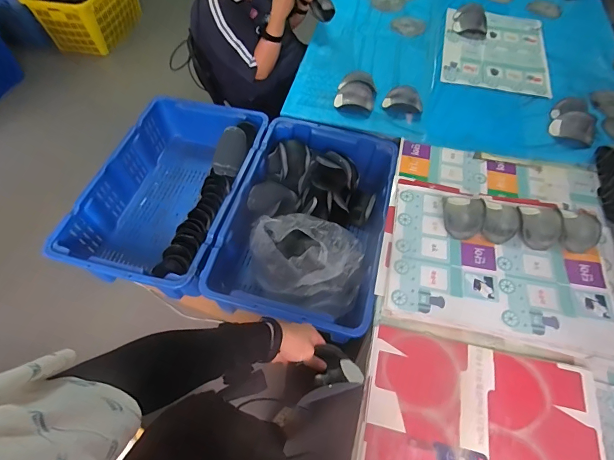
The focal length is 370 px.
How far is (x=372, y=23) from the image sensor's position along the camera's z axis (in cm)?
168.3

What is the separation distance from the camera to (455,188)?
1.115 metres

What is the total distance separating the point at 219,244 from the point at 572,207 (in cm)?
103.9

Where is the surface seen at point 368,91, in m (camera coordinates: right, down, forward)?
(0.222, -0.500, 1.332)

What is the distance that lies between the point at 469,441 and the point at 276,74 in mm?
1516

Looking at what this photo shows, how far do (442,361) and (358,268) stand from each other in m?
0.334

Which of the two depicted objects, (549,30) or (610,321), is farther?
(549,30)

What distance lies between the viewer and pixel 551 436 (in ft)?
2.463

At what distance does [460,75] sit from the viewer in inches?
56.88

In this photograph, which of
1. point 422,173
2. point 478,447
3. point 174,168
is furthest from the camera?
point 174,168

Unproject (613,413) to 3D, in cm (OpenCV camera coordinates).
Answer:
(64.5, 38.7, 77.9)

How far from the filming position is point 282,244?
1076 millimetres

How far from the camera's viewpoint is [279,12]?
1.369 metres

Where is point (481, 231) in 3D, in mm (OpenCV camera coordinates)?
(467, 3, 989)

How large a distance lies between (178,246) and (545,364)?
93.6 centimetres

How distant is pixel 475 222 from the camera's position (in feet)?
3.275

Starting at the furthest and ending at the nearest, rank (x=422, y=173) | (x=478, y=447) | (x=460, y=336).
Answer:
(x=422, y=173) → (x=460, y=336) → (x=478, y=447)

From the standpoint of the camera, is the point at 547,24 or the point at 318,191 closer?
the point at 318,191

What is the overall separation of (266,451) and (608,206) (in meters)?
1.123

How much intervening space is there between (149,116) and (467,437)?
1318 millimetres

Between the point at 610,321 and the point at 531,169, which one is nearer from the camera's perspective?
the point at 610,321

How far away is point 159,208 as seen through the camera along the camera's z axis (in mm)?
1281

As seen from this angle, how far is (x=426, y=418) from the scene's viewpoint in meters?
0.760
